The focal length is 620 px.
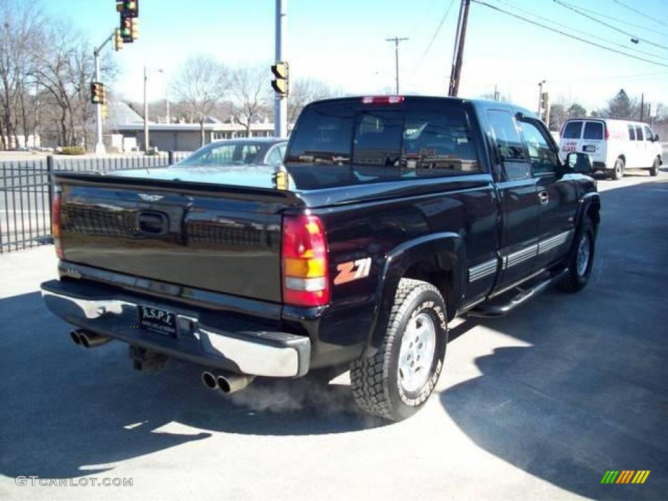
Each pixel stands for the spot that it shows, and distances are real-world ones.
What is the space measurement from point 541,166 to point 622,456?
116 inches

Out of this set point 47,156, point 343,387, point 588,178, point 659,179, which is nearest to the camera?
point 343,387

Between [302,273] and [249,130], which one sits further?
[249,130]

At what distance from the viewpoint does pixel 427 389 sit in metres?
3.99

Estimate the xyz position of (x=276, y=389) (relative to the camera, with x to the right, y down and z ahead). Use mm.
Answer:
(-402, 970, 4324)

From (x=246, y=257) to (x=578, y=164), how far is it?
4.33 metres

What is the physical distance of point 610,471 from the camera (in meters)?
3.29

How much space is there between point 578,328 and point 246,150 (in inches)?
258

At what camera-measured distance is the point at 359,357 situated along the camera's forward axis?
337 centimetres

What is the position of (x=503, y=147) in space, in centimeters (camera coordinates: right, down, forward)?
(136, -83, 496)

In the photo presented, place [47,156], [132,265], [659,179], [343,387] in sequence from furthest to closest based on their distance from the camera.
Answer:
[659,179], [47,156], [343,387], [132,265]

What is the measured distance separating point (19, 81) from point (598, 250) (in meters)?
66.4

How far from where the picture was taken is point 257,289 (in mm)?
3104

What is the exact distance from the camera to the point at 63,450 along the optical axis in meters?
3.46

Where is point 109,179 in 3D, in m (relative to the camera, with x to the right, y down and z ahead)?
(-1.31, -0.42, 3.61)

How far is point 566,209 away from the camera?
20.1ft

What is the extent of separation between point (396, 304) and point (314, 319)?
0.73 m

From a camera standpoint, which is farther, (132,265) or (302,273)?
(132,265)

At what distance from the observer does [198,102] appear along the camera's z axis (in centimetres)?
7594

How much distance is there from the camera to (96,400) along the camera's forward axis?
4.09 metres

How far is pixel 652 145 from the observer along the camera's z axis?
85.8 ft

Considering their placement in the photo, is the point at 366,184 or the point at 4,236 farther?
the point at 4,236

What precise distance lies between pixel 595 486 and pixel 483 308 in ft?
6.28
